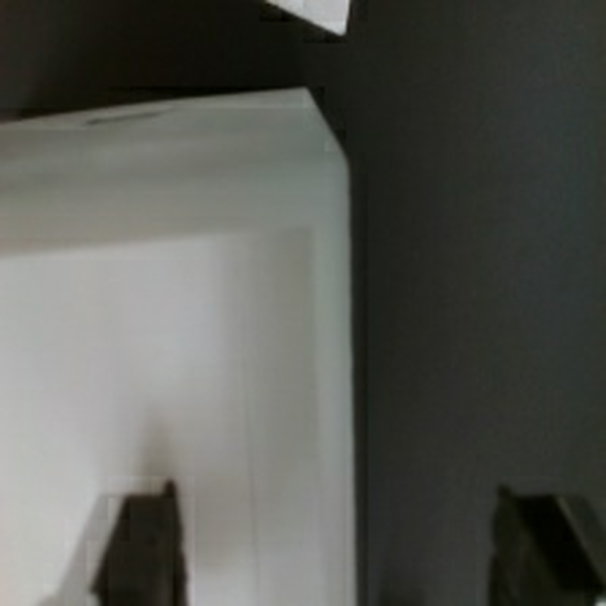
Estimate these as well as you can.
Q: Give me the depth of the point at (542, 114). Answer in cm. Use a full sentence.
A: As far as I can tell, the point at (542, 114) is 17.6 cm from the camera.
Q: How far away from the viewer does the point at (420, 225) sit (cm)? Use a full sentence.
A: Measured from the camera, the point at (420, 225) is 18.1 cm away.
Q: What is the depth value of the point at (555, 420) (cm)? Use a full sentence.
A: From the lens, the point at (555, 420) is about 19.9 cm away.
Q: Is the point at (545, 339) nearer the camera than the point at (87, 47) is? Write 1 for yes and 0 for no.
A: 0
